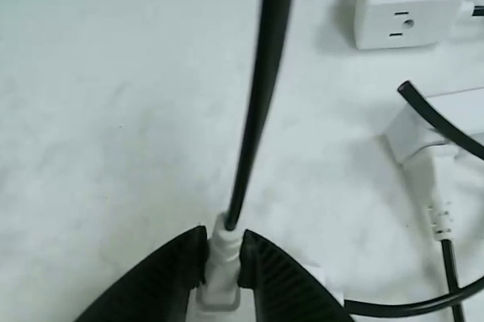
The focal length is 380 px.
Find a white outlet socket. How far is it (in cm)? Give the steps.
Pixel: (404, 18)
Opposite edges: (354, 21), (454, 21)
Size in the image = 454 - 354 = 100 px
Physical size ≈ 5.1 cm
Depth = focal length × physical size / size in the image = 380 × 5.1 / 100 = 19.4 cm
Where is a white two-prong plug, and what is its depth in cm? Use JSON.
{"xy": [219, 274], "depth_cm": 12.8}
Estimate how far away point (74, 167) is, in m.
0.209
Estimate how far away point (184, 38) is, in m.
0.255
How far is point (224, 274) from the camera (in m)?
0.128
